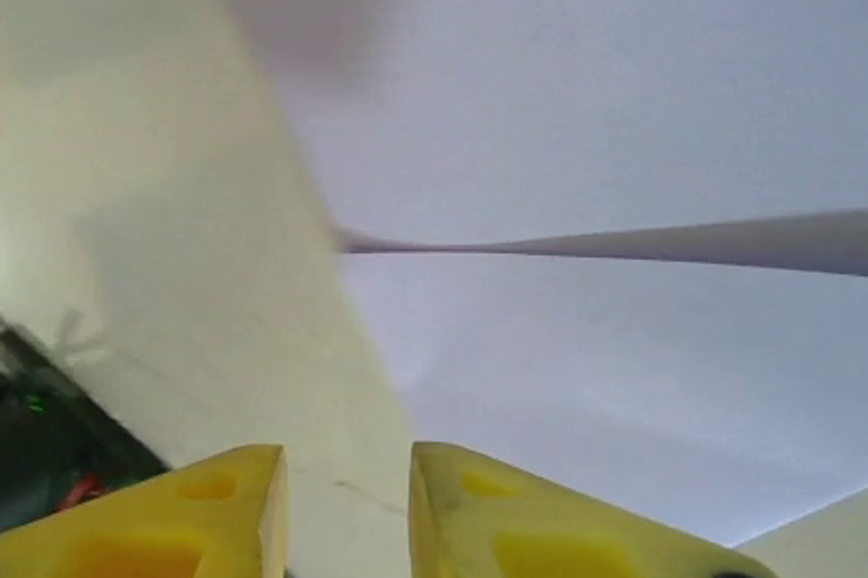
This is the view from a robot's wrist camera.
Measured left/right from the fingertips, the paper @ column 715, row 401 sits 4.7 centimeters to the right.
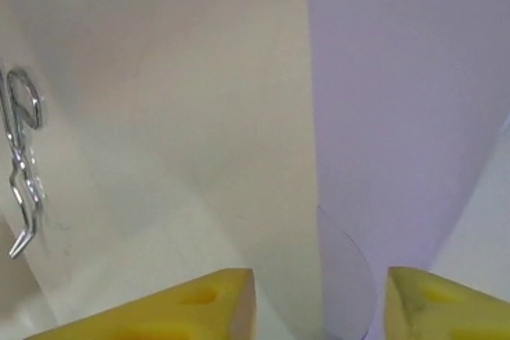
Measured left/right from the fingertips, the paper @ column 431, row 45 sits 3.0 centimeters to the right.
